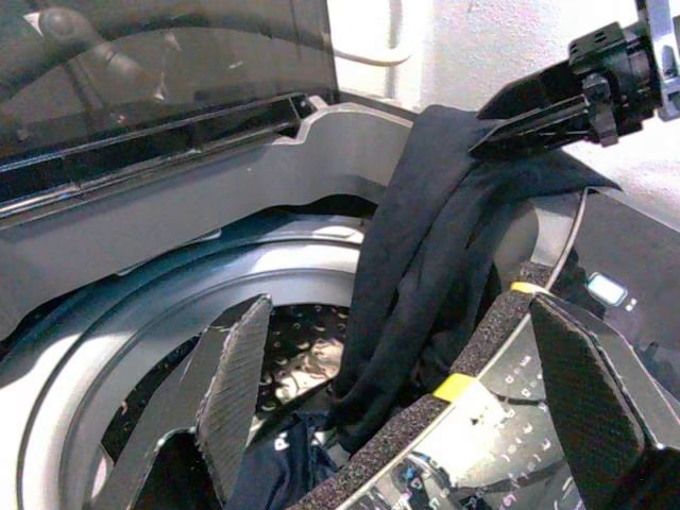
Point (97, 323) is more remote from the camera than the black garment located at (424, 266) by 5.8 cm.
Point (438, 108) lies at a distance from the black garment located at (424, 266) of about 15.6 cm.
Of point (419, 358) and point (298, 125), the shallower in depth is point (419, 358).
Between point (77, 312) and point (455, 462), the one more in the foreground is point (455, 462).
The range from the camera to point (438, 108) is 39.1 cm.
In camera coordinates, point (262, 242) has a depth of 48.4 cm.
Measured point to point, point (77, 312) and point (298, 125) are 26.4 cm apart.
